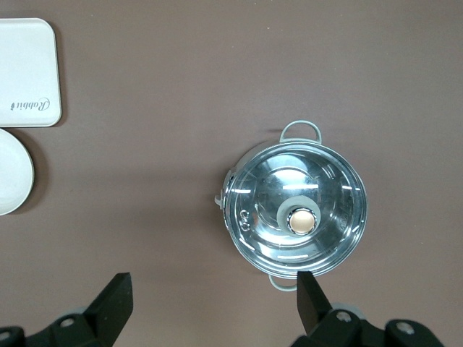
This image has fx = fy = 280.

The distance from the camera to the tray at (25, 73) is 58.9 cm.
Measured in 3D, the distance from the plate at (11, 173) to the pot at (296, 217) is 61.7 cm.
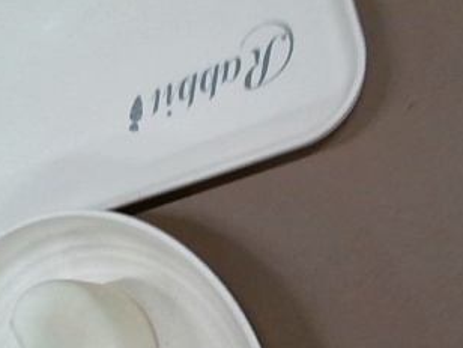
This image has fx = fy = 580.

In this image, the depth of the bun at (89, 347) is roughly 22.5 cm.
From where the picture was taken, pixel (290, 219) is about 24.0 cm away.
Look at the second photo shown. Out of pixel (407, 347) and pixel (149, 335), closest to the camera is pixel (407, 347).
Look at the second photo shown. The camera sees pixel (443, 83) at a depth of 22.5 cm.
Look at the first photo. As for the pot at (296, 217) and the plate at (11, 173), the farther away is the plate.
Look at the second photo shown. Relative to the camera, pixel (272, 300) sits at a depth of 23.6 cm.
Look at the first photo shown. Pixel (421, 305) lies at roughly 62.5 cm from the camera.
